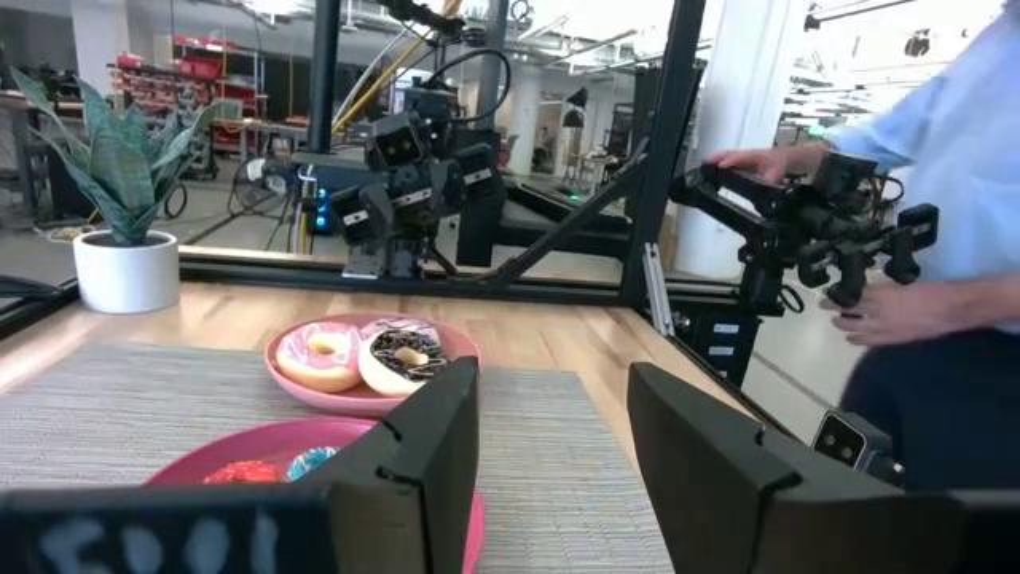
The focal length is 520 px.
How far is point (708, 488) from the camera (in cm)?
7.3
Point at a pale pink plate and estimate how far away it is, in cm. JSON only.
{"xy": [271, 444], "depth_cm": 33.0}
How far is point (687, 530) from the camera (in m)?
0.080
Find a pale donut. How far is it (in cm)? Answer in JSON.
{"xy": [316, 353], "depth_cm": 43.4}
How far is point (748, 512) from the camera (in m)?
0.064
